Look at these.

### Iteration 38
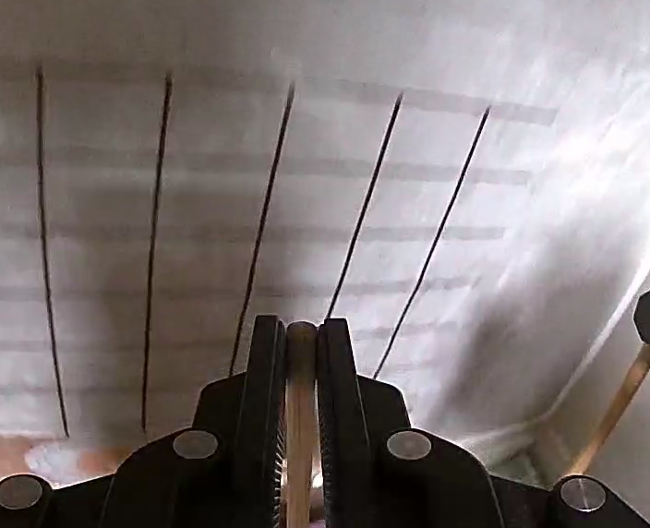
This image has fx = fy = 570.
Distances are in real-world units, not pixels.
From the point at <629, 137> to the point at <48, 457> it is 0.345 metres.
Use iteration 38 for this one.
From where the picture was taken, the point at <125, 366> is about 0.240 metres away.
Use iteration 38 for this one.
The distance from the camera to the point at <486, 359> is 0.334 metres.

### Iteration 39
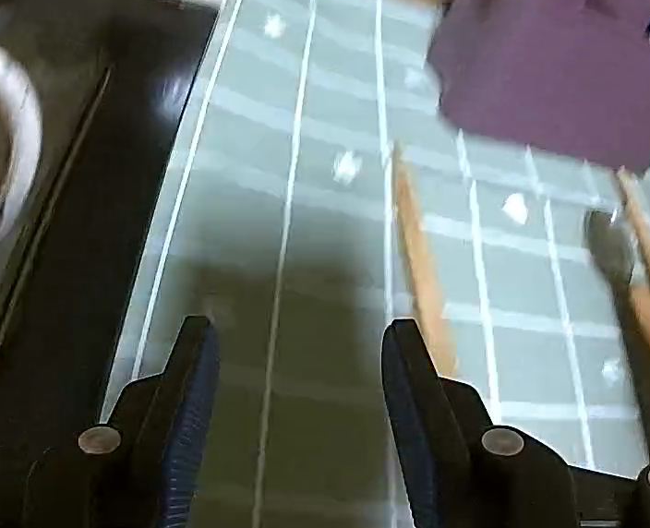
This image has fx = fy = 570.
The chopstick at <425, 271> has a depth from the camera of 0.265 metres.
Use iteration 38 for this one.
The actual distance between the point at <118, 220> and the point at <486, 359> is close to 0.234 metres.
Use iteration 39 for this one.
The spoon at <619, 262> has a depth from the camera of 0.307 metres.
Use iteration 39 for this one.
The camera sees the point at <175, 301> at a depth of 0.216 metres.
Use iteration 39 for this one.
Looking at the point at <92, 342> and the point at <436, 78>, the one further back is the point at <436, 78>.
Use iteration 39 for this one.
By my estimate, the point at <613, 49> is 0.275 metres from the camera.
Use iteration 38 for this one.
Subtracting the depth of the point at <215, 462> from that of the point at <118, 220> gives 0.114 metres.
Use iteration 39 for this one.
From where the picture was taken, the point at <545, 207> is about 0.316 metres away.
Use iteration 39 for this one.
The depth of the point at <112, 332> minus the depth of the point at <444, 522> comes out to 0.127 metres.
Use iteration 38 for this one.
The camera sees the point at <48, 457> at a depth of 0.270 metres.
